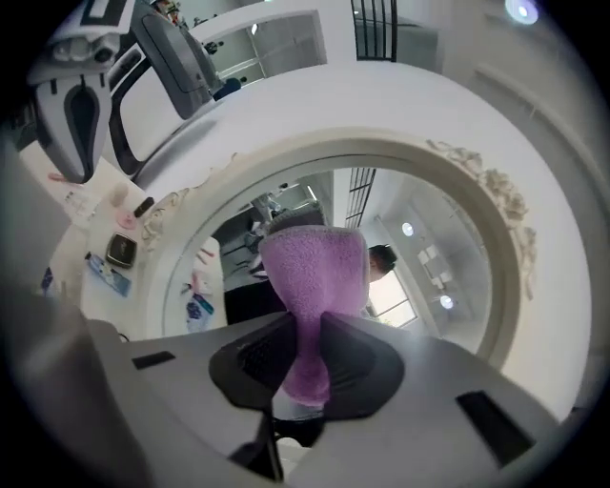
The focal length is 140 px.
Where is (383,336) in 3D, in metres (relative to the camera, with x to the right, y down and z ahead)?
(0.040, 0.049, 0.062)

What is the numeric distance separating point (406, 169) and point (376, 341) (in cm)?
28.9

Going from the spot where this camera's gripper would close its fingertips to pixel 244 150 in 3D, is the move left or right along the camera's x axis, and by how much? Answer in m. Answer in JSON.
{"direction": "left", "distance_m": 0.122}

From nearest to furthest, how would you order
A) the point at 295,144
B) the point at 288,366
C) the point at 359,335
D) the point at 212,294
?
the point at 359,335 → the point at 288,366 → the point at 295,144 → the point at 212,294

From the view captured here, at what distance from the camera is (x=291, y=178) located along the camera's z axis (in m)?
0.27

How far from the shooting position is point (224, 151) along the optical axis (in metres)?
0.28

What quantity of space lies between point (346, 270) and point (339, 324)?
39mm

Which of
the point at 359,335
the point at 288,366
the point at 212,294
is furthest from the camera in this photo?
the point at 212,294

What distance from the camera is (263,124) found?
0.30m

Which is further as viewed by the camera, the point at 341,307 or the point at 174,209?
the point at 174,209

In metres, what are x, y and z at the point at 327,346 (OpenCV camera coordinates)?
(0.014, 0.075, 0.090)

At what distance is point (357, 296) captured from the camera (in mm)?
104

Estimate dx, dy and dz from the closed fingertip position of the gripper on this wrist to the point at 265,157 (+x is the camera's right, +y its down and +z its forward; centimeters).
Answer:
(-6.4, -19.7, 11.2)

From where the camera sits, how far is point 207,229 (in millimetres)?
243

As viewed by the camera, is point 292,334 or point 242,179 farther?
point 242,179

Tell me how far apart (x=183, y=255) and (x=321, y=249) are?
268 millimetres

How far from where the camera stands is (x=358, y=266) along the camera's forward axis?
4.16 inches

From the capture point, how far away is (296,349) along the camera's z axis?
99mm

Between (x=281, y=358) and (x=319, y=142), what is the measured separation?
0.28 meters

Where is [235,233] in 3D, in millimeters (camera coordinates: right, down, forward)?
(-519, -64, 982)

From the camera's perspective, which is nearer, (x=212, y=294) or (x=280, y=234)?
(x=280, y=234)

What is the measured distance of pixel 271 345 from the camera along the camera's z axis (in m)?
0.07

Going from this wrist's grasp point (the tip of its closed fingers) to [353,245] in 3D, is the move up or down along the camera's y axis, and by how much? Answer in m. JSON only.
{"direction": "up", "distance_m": 0.051}

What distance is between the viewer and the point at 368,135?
0.659ft

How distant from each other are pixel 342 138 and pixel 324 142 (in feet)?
0.10

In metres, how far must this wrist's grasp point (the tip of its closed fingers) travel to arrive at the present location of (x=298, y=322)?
0.01

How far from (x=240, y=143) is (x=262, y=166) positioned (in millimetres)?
132
